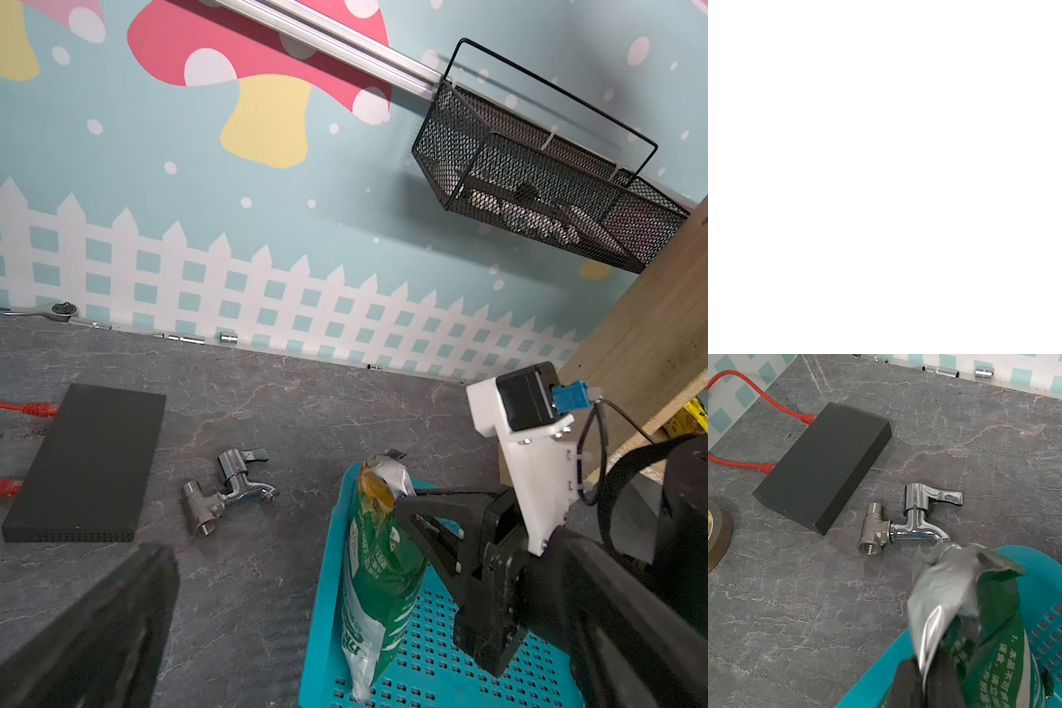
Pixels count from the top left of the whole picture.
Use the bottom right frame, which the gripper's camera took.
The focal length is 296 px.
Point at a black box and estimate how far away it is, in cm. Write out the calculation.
Position in the image: (826, 463)
Edges: (786, 517), (860, 410)
Size in the image = √((860 - 786)² + (517 - 410)²) = 130 px
Real size ≈ 16.3 cm
Depth = focal length × real size / size in the image = 296 × 16.3 / 130 = 37.1 cm
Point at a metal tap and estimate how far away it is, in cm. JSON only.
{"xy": [917, 532], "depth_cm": 31.4}
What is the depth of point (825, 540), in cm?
34.1
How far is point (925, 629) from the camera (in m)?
0.090
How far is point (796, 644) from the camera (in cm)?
29.0
